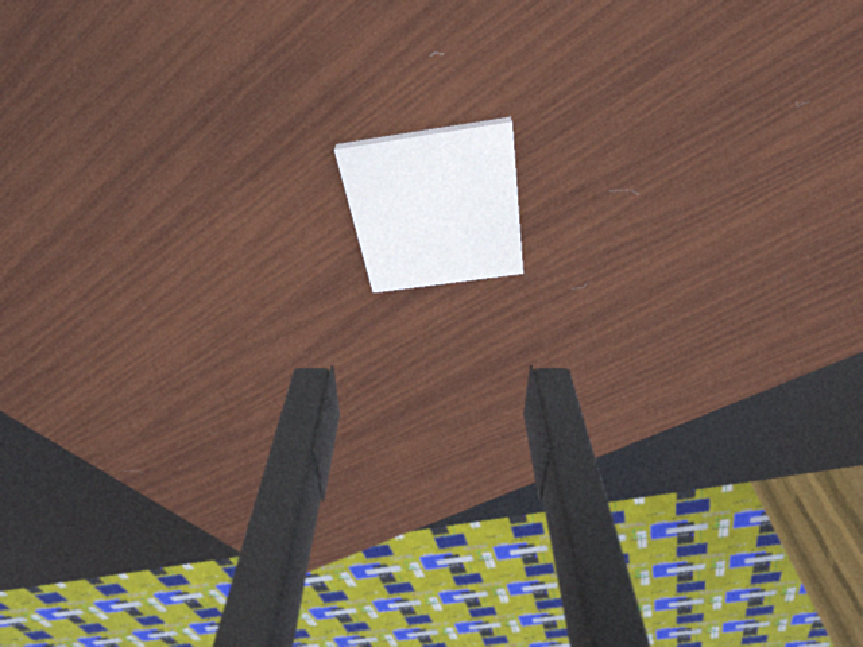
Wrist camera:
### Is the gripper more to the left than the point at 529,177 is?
yep

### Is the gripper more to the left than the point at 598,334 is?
yep

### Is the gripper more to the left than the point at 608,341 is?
yep

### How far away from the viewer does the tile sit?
The camera's distance to the tile comes out to 22.4 cm.

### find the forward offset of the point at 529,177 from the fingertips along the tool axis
Moving straight along its axis, the tool tip reaches the level of the point at 529,177 after 11.6 cm.

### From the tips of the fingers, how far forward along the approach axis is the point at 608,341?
Depth-wise, along the approach, the point at 608,341 lies in front of the fingers by 11.9 cm.

